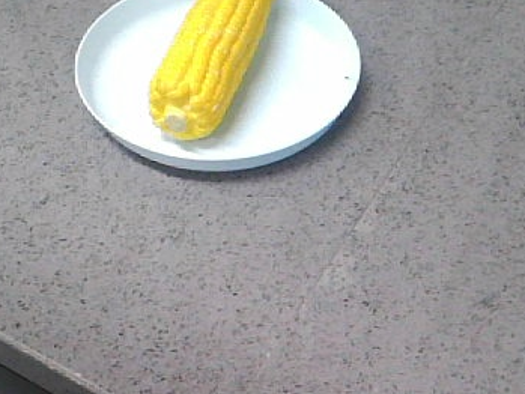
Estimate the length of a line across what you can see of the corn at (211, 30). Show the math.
Actual size: about 4.7 cm
Edges: (186, 18), (253, 51)
Size in the image = sqrt((253 - 186)^2 + (51 - 18)^2) = 75 px
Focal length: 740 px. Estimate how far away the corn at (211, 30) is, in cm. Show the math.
Depth = focal length * actual size / size in the image = 740 * 4.7 / 75 = 46.4 cm
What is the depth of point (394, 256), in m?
0.412
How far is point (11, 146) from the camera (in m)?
0.463
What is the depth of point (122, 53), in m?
0.507
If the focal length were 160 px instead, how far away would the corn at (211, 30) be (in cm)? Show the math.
Depth = focal length * actual size / size in the image = 160 * 4.7 / 75 = 10.0 cm
